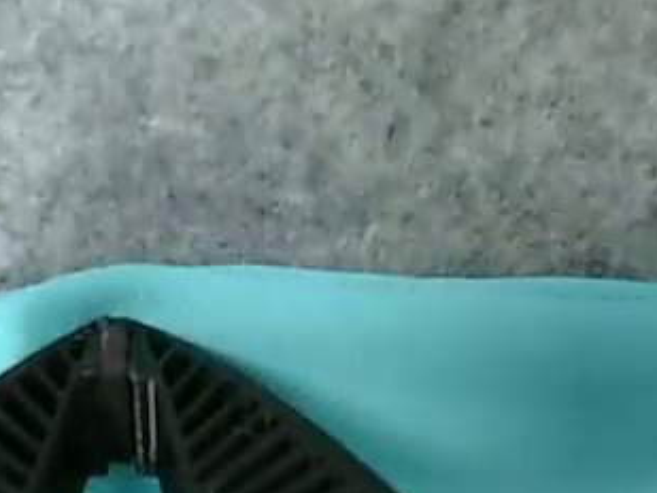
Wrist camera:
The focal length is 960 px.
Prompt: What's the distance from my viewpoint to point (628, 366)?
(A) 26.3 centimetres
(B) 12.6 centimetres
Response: (B)

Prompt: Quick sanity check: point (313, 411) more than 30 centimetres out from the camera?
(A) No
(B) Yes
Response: (A)

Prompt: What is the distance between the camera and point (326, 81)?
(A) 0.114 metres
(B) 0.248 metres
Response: (A)

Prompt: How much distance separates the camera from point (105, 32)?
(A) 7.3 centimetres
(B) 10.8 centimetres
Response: (B)

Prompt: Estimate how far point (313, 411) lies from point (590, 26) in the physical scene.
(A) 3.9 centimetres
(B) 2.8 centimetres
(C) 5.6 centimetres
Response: (C)

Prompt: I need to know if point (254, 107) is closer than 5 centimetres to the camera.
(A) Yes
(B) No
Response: (B)

